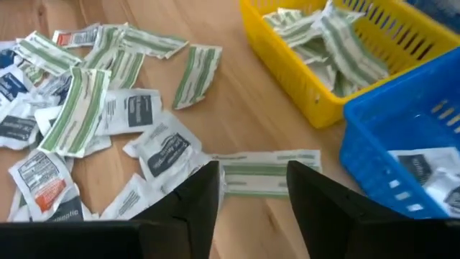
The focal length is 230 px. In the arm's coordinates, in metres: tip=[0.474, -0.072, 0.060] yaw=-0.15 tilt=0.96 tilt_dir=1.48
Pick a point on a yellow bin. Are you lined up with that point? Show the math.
Yellow bin: at (403, 37)
Spot straight below the gripper: (257, 207)
Error right in the image ≈ 0.126 m
Error up in the image ≈ 0.123 m
Image right, in the arm's axes = (cos(yaw), sin(yaw)) = (cos(-0.15), sin(-0.15)) = (0.989, -0.149)
Image up, in the arm's axes = (-sin(yaw), cos(yaw)) = (0.149, 0.989)
Move = error right × image right + error up × image up = 0.126 × (0.989, -0.149) + 0.123 × (0.149, 0.989) = (0.143, 0.103) m
Target = tip + move = (0.474, -0.072) + (0.143, 0.103) = (0.617, 0.031) m
Distance to move = √(0.143² + 0.103²) = 0.176 m
Lined up (within 0.02 m)? 0.176 ≥ 0.02, so no
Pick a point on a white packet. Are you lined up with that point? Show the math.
White packet: at (133, 104)
Spot straight below the gripper: (257, 207)
Error right in the image ≈ -0.108 m
Error up in the image ≈ 0.090 m
Image right, in the arm's axes = (cos(yaw), sin(yaw)) = (cos(-0.15), sin(-0.15)) = (0.989, -0.149)
Image up, in the arm's axes = (-sin(yaw), cos(yaw)) = (0.149, 0.989)
Move = error right × image right + error up × image up = -0.108 × (0.989, -0.149) + 0.090 × (0.149, 0.989) = (-0.093, 0.105) m
Target = tip + move = (0.474, -0.072) + (-0.093, 0.105) = (0.381, 0.033) m
Distance to move = √((-0.093)² + 0.105²) = 0.140 m
Lined up (within 0.02 m)? 0.140 ≥ 0.02, so no
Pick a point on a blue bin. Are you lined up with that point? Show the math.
Blue bin: at (403, 118)
Spot straight below the gripper: (257, 207)
Error right in the image ≈ 0.120 m
Error up in the image ≈ 0.067 m
Image right, in the arm's axes = (cos(yaw), sin(yaw)) = (cos(-0.15), sin(-0.15)) = (0.989, -0.149)
Image up, in the arm's axes = (-sin(yaw), cos(yaw)) = (0.149, 0.989)
Move = error right × image right + error up × image up = 0.120 × (0.989, -0.149) + 0.067 × (0.149, 0.989) = (0.129, 0.048) m
Target = tip + move = (0.474, -0.072) + (0.129, 0.048) = (0.603, -0.024) m
Distance to move = √(0.129² + 0.048²) = 0.138 m
Lined up (within 0.02 m)? 0.138 ≥ 0.02, so no
